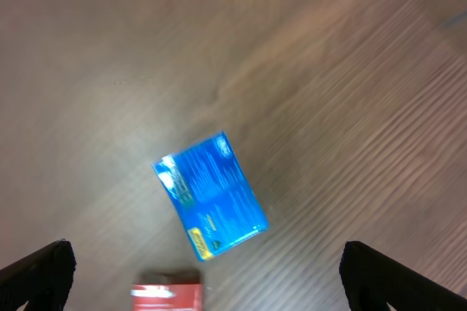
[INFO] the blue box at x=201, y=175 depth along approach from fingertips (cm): 18.5
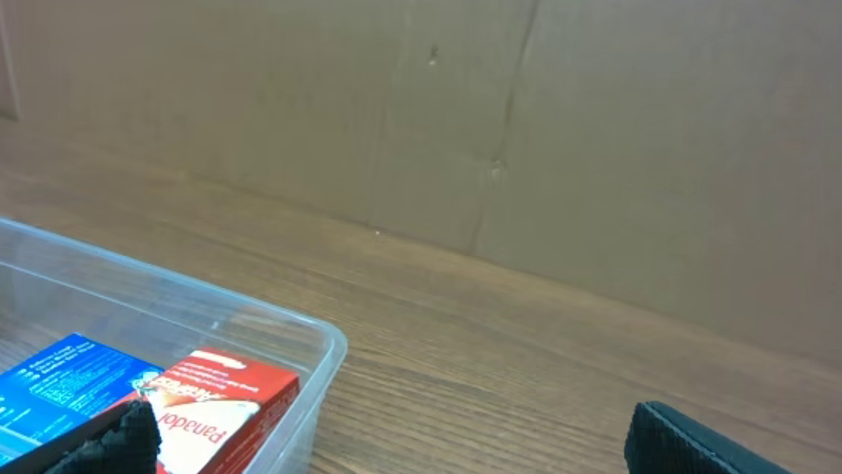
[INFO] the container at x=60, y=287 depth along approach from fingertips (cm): 21.9
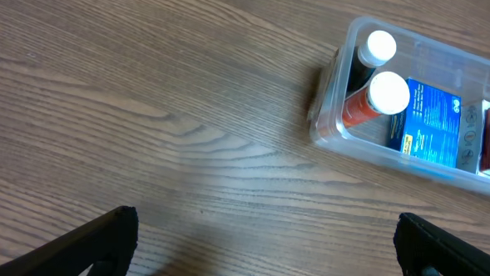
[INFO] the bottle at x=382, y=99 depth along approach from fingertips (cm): 12.4
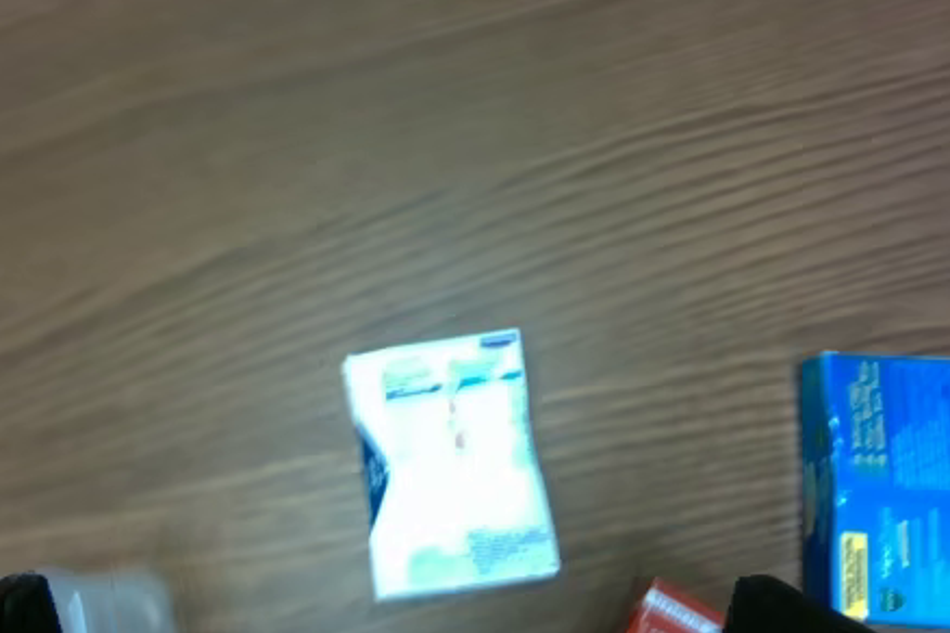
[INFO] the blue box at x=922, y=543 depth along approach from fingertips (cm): 16.1
